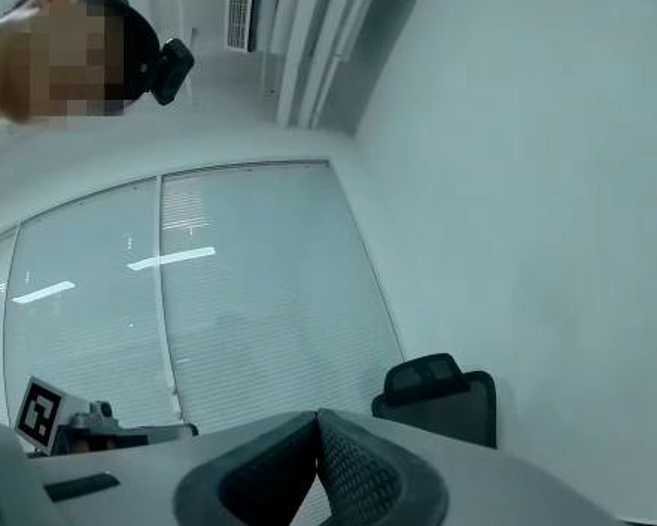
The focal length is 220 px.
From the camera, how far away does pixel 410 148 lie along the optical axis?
130.2cm

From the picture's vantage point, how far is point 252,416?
30.96 inches

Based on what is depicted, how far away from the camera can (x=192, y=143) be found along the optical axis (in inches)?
55.67

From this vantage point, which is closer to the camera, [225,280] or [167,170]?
[225,280]

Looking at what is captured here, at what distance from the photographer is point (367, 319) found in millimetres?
1160

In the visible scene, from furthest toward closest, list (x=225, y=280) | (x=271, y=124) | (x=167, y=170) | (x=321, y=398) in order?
(x=271, y=124)
(x=167, y=170)
(x=225, y=280)
(x=321, y=398)

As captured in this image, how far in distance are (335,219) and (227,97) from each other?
1666mm

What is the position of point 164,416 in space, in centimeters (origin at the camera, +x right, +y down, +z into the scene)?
(-69.3, 62.1, 67.2)

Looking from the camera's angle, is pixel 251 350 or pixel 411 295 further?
pixel 411 295

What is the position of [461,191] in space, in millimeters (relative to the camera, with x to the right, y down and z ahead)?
(647, -366, 1019)

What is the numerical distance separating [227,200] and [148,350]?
3.024ft

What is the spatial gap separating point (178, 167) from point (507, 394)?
2.225 metres

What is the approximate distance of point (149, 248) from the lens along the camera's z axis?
0.999 metres

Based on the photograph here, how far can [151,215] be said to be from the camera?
108.6 centimetres

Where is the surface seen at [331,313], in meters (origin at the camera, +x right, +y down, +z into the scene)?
(0.016, 0.257, 1.121)

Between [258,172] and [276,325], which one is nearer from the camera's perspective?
[276,325]

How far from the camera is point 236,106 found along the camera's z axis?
1750mm

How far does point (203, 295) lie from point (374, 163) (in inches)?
58.10

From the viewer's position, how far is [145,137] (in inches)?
53.13

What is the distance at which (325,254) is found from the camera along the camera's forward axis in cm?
128.1

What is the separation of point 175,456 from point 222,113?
225.2 cm

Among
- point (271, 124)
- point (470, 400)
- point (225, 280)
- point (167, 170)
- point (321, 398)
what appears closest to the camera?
point (470, 400)

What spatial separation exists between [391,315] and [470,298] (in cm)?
42.3
